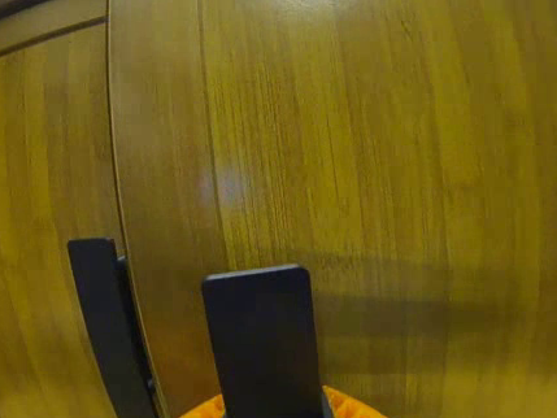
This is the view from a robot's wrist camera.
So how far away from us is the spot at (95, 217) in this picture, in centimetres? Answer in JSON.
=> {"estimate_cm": 24.0}
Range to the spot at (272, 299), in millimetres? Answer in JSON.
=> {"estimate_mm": 119}
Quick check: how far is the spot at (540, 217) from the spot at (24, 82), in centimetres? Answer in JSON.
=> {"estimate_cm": 33.8}
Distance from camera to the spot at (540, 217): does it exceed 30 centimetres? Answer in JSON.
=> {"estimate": false}
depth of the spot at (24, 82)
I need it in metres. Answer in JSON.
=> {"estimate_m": 0.237}
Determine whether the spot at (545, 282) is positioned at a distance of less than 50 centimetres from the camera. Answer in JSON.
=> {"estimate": true}
